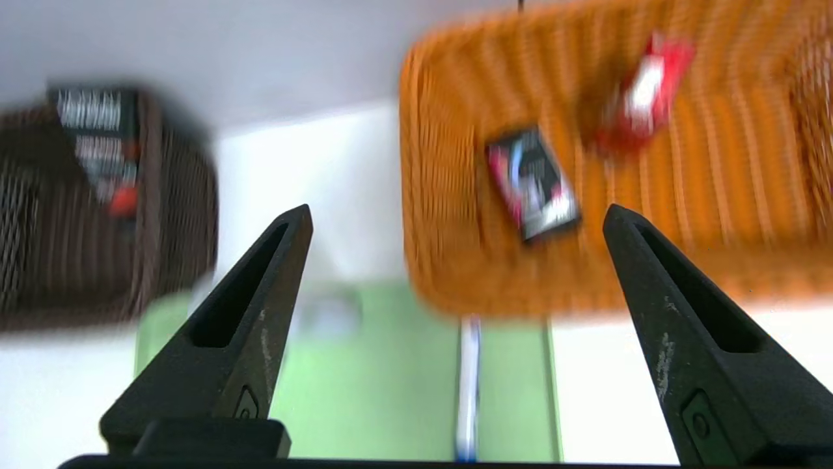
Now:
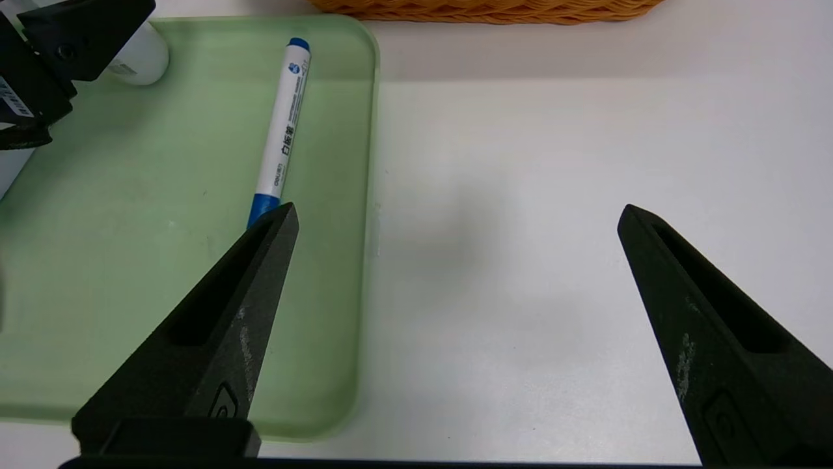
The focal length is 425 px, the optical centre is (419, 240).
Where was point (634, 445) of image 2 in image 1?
out of view
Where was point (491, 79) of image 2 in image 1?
hidden
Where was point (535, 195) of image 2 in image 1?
hidden
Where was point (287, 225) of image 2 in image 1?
on the gripper
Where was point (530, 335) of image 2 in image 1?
out of view
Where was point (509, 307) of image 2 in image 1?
out of view
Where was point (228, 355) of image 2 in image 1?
on the gripper
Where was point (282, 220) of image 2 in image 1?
on the gripper
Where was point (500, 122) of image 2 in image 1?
hidden
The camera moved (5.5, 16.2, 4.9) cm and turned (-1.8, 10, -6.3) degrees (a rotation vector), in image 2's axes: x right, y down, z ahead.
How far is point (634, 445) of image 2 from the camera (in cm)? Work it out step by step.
Same point in image 1: out of view, so can't triangulate
Depth ≈ 23.6 cm
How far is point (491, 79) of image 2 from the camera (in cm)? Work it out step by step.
Same point in image 1: hidden, so can't triangulate
Depth ≈ 29.1 cm
